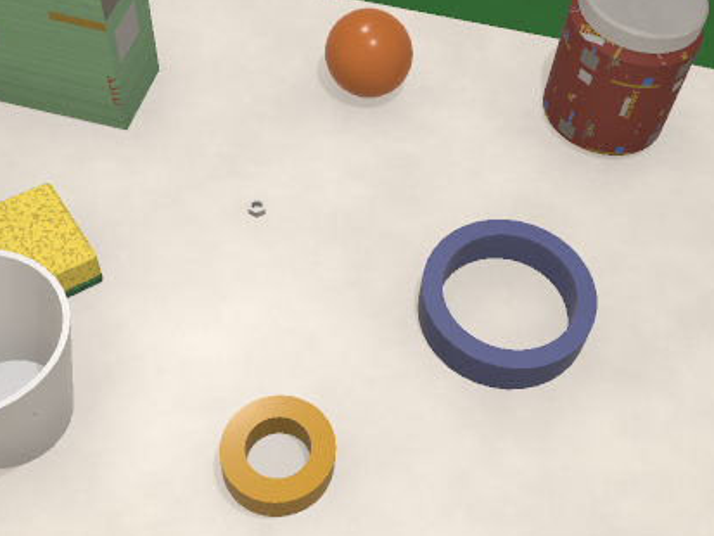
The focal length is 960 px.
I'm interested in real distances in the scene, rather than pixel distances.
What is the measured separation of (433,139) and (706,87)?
8.17 inches

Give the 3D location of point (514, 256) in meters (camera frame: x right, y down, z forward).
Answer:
(0.093, -0.007, 0.561)

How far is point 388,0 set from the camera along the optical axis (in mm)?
1975

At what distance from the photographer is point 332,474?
48.3 cm

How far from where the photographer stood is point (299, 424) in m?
0.479

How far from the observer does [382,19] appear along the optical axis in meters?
0.594

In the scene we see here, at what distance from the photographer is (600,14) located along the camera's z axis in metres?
0.538

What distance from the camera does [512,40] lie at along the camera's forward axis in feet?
2.208

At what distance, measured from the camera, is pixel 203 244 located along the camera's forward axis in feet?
1.834

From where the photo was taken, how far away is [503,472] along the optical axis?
1.602 feet

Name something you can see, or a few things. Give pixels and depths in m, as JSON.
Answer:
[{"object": "jar", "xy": [624, 52], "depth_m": 0.543}, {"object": "ball", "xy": [369, 52], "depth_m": 0.588}]

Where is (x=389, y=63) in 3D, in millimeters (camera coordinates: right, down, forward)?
(21, -128, 593)
